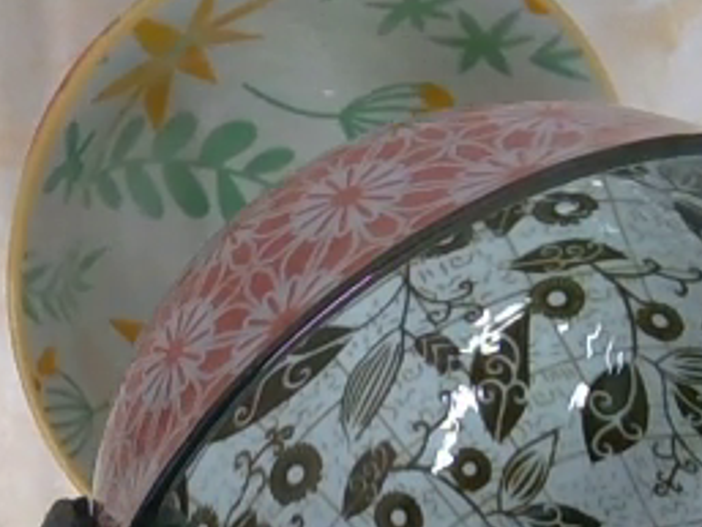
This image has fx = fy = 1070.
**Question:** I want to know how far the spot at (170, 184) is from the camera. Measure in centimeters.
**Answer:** The depth is 20.4 cm.

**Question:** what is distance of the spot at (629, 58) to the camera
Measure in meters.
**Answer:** The spot at (629, 58) sits about 0.293 m away.

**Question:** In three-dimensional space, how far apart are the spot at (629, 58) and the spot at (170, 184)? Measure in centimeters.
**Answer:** My estimate is 14.2 cm.

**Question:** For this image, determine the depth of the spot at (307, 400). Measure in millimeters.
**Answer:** Somewhere near 164 mm.

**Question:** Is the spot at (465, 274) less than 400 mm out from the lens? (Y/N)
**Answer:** Y

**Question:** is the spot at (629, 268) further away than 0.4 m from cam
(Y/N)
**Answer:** N

